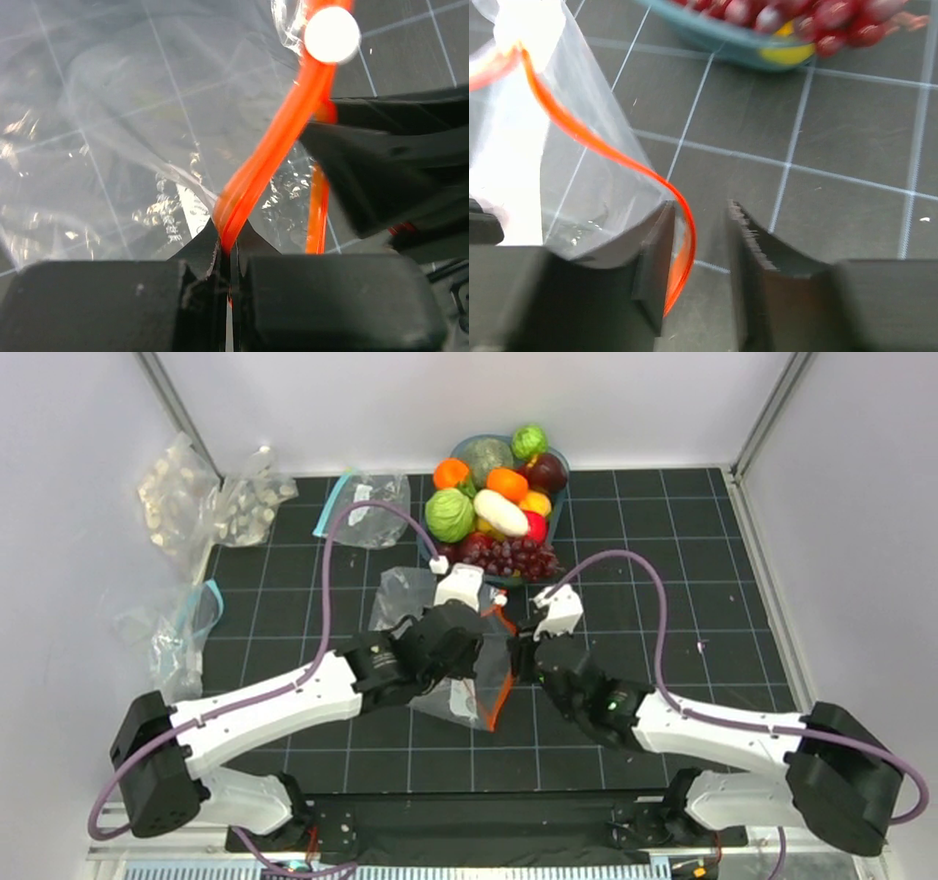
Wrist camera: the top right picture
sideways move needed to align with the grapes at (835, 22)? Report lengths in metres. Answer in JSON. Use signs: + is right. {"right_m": 0.082}
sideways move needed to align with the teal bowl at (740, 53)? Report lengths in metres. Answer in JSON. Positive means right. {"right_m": 0.036}
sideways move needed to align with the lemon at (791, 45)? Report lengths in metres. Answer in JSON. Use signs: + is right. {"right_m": 0.068}
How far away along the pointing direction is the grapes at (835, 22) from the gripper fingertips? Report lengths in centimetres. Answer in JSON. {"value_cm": 10.1}
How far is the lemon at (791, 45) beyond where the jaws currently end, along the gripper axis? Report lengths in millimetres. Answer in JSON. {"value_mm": 132}
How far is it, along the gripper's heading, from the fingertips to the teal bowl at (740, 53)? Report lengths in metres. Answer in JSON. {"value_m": 0.184}
